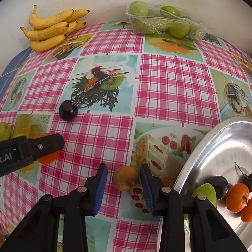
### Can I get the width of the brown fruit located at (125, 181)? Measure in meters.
About 0.026 m, judging by the image.

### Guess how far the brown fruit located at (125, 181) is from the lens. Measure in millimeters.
I'd say 110 mm.

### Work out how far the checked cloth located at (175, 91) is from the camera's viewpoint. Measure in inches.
5.8 in from the camera.

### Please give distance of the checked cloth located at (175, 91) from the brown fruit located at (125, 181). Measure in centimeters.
About 13.2 cm, straight-line.

